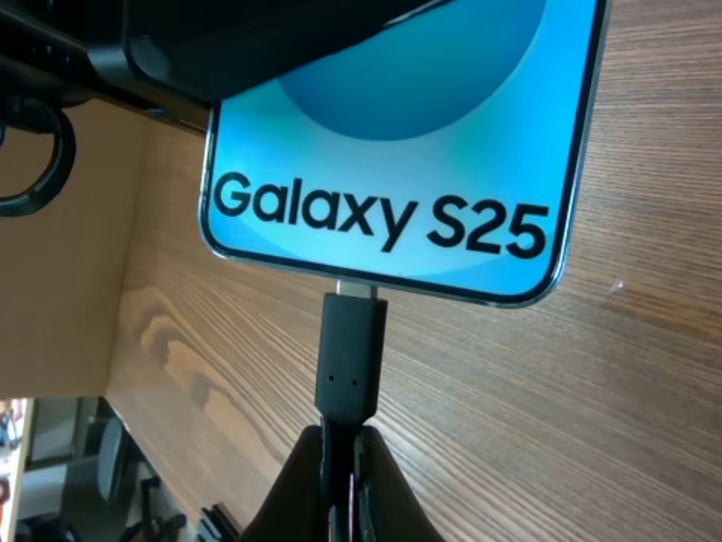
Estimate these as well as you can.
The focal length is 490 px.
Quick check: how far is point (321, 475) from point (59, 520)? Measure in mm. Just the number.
2514
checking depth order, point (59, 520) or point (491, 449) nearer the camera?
point (491, 449)
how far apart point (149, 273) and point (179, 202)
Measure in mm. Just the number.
131
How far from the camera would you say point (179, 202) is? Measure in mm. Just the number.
660
